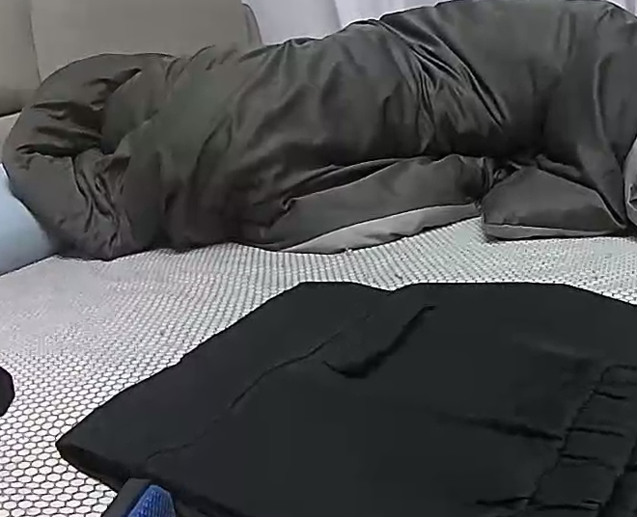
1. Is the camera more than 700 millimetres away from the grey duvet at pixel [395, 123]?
Yes
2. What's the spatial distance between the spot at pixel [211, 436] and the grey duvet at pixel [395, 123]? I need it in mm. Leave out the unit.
673
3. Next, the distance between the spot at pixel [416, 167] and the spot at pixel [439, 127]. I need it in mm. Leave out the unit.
76
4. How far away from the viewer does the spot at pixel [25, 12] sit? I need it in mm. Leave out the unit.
1432
